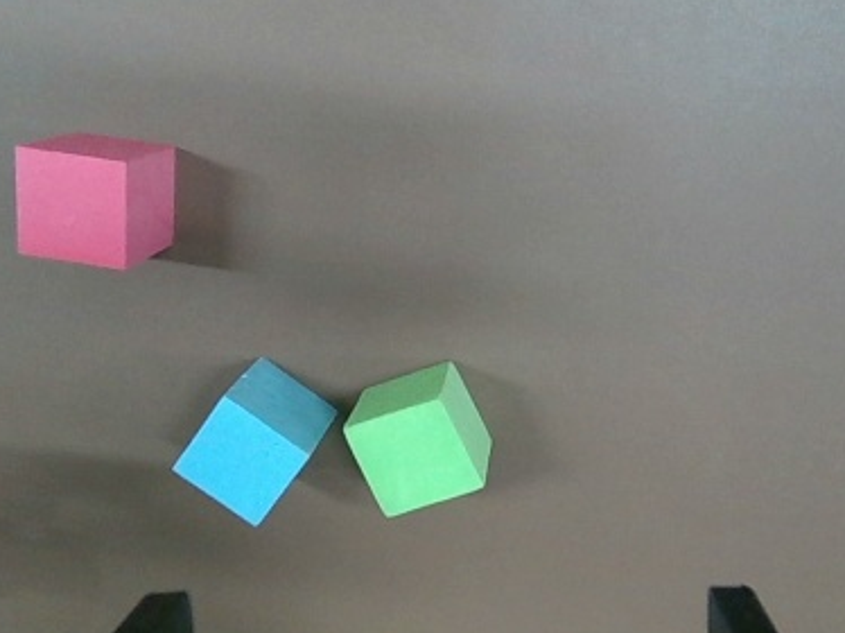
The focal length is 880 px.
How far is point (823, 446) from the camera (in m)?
0.528
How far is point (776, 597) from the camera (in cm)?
55.9
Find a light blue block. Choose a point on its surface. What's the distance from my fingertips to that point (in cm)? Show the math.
Where the fingertips would meet: pixel (453, 600), depth ~ 16.4 cm
Light blue block: pixel (254, 444), depth ~ 48.5 cm
Ahead = object depth - fingertip depth = 48.5 - 16.4 = 32.1 cm
Right of the fingertips ~ -13.2 cm
Down from the fingertips ~ 3.1 cm
Distance = sqrt(ahead**2 + right**2 + down**2) = sqrt(32.1**2 + (-13.2)**2 + 3.1**2) = 34.8 cm
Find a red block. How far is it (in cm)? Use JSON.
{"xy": [96, 202], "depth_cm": 45.4}
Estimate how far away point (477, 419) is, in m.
0.528
